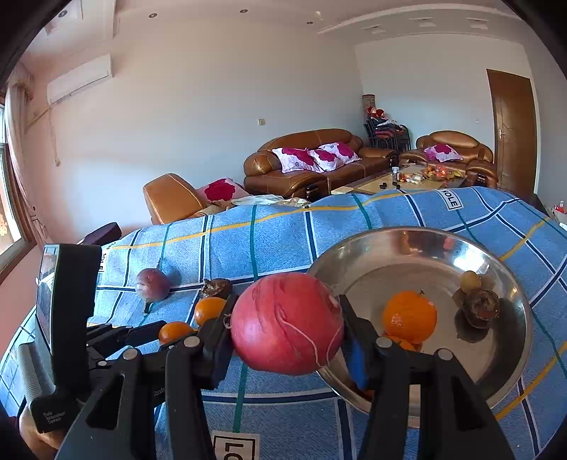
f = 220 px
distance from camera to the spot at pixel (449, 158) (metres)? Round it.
About 2.2 meters.

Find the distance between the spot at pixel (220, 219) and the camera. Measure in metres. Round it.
Somewhere near 0.3 meters.

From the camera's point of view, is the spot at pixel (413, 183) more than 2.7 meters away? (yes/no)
No.

